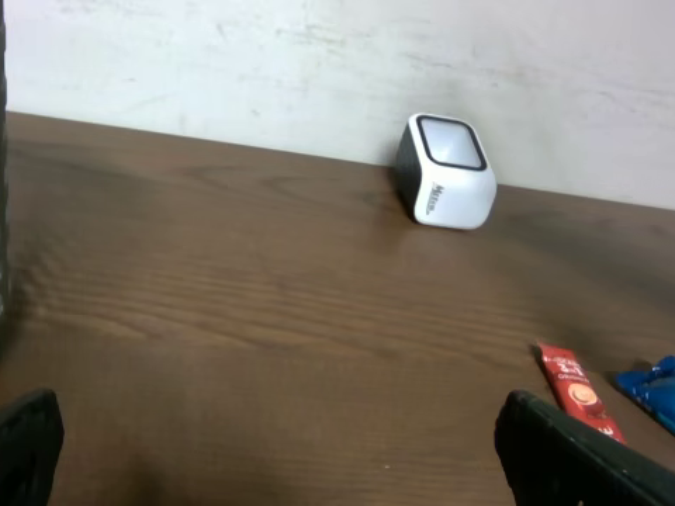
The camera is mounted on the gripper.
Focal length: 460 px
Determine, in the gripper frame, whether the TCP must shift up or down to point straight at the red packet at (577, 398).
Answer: down
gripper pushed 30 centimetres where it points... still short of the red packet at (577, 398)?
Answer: no
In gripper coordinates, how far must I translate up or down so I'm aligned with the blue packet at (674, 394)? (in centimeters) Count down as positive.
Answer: 15.4
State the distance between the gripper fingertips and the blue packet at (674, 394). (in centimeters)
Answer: 35.9
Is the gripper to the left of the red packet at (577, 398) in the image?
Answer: yes
